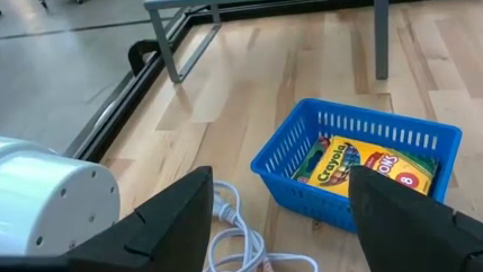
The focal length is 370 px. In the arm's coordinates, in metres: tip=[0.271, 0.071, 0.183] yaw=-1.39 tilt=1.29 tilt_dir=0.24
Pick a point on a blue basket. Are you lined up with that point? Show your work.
Blue basket: pixel (320, 117)
Where the gripper would land if lowered straight down: below the picture
Offset right in the picture ~ 0.030 m
Offset up in the picture ~ 0.229 m
Picture right, in the arm's axes = (cos(yaw), sin(yaw)) = (cos(-1.39), sin(-1.39)) = (0.180, -0.984)
Picture up, in the arm's axes = (-sin(yaw), cos(yaw)) = (0.984, 0.180)
Move = offset right * picture right + offset up * picture up = 0.030 * (0.180, -0.984) + 0.229 * (0.984, 0.180) = (0.231, 0.012) m
New position = tip + move = (0.271, 0.071) + (0.231, 0.012) = (0.502, 0.083) m
Distance to move = sqrt(0.231**2 + 0.012**2) = 0.231 m
Lined up (within 0.02 m)? 0.231 >= 0.02, so no
